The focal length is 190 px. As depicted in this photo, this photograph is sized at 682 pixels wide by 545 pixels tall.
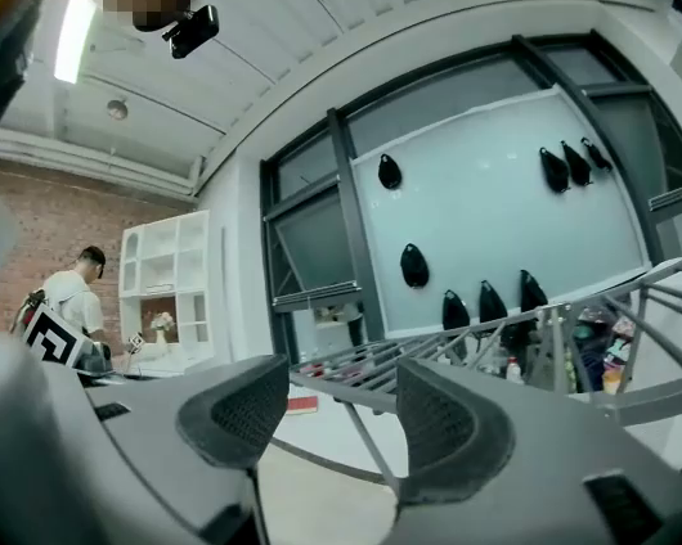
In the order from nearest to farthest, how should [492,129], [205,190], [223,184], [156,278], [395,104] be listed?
[492,129], [395,104], [156,278], [223,184], [205,190]

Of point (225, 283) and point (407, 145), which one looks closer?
point (407, 145)

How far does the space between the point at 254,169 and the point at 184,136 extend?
2.996 ft

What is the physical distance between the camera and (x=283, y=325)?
1665 mm

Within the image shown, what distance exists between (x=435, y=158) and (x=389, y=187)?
342mm

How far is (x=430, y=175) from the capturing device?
1046mm

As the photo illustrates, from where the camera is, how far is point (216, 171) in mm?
1937

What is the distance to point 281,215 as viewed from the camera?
1.669m

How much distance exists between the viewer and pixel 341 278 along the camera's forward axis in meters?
1.517

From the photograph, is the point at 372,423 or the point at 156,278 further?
the point at 156,278

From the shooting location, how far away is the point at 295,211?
5.373ft

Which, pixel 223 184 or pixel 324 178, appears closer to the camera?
pixel 324 178

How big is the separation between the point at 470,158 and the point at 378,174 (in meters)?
0.576

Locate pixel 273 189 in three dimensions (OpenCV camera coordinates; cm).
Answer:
(-71.5, -87.5, 190.2)

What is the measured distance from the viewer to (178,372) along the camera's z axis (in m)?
0.864

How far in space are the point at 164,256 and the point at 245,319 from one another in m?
0.915

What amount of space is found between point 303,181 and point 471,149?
140.9cm

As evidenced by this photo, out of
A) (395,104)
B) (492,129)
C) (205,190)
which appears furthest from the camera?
(205,190)

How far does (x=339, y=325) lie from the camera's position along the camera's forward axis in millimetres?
1485

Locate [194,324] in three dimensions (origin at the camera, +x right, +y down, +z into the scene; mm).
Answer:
(-1110, 408, 1269)

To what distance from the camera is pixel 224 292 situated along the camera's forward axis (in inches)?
60.73

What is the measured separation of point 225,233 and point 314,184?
935mm

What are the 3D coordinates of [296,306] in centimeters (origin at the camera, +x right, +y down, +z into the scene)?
(-33.9, 26.2, 146.7)
